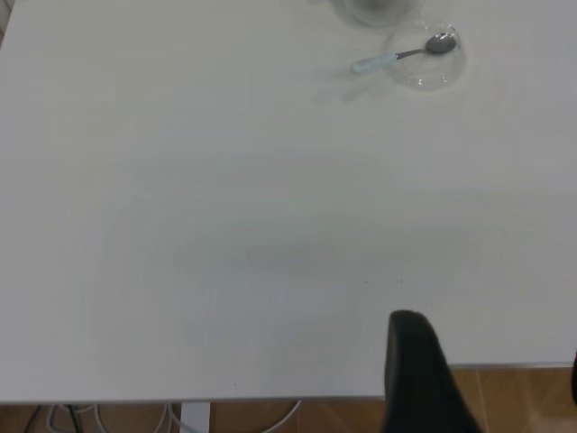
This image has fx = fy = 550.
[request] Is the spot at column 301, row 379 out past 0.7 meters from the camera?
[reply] No.
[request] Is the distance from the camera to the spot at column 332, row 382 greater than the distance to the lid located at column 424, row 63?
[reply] No.
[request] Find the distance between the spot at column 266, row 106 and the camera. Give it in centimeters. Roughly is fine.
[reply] About 57 centimeters.
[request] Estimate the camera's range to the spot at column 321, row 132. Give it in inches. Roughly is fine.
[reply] About 22 inches.
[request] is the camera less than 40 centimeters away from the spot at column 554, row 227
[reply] No.
